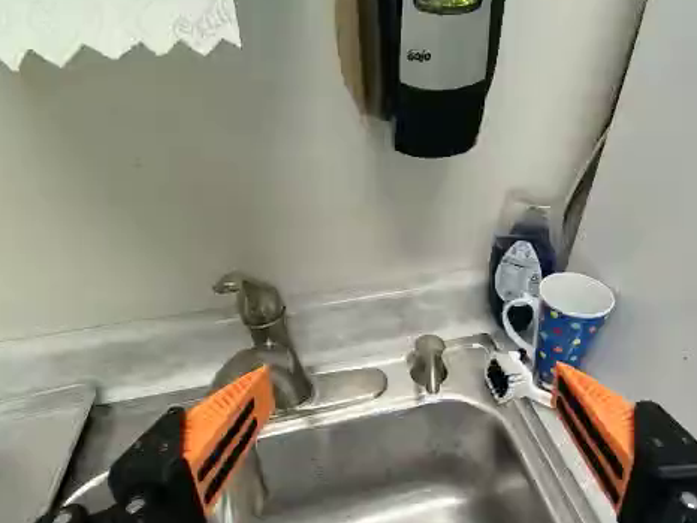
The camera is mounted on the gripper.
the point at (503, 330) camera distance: 543 millimeters
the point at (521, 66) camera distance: 391 millimeters
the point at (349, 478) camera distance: 511 millimeters
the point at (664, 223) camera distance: 317 millimeters
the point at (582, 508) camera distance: 322 millimeters
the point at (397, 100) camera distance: 329 millimeters
